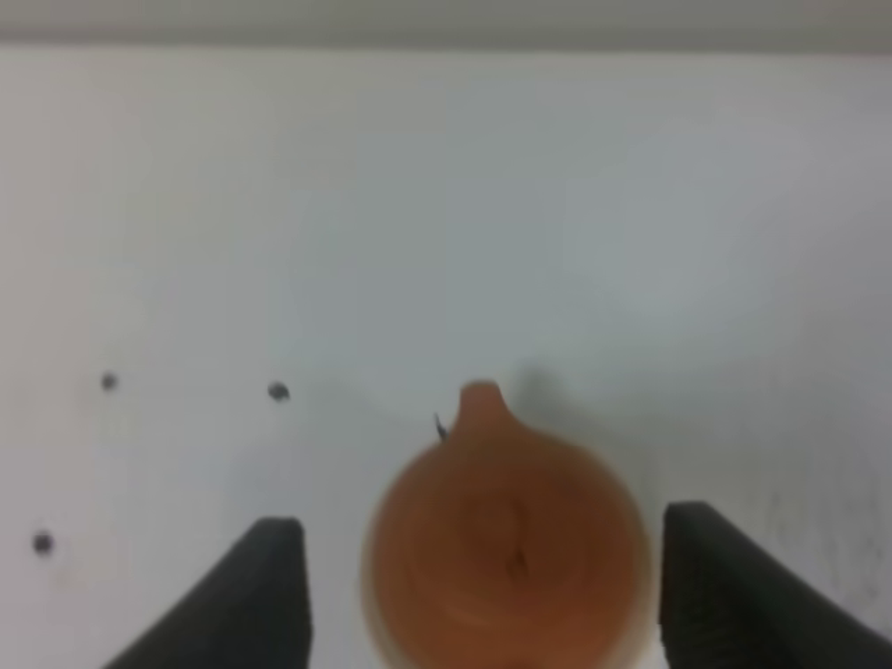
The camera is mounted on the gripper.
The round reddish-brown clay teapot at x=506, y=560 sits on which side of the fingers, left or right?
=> Right for the round reddish-brown clay teapot at x=506, y=560.
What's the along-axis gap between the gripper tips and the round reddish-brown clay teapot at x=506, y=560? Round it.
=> The round reddish-brown clay teapot at x=506, y=560 is 11 centimeters ahead.
